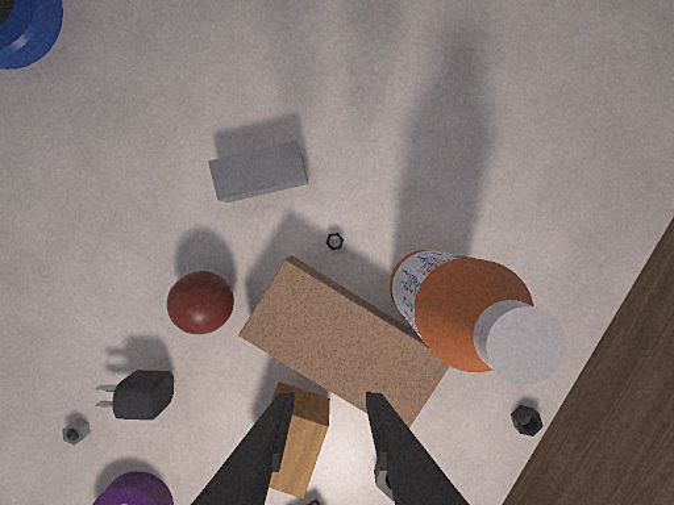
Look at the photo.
Operator check: the nut at (531, 425) left or right of TCP?
right
What's the along-axis gap between the gripper tips and the spot at (13, 314)? Round it. Write numbers in words.
fourteen centimetres
Tell me whether the block at (258, 172) is left or right of the end effector.
left
Required end-effector translation to the ball? Round it. Write numbers in words.
nine centimetres to the left, three centimetres up and nine centimetres forward
What's the sideways correction so the jaws line up with the box at (342, 341)? Round it. Write numbers in words.
one centimetre to the right
Which way is the nut at (338, 245) from the hand, and how far along each of the hand's axes? Round it. Write numbers in words.
one centimetre to the right, six centimetres up and thirteen centimetres forward
Which way is the charger from the gripper, left or right?
left
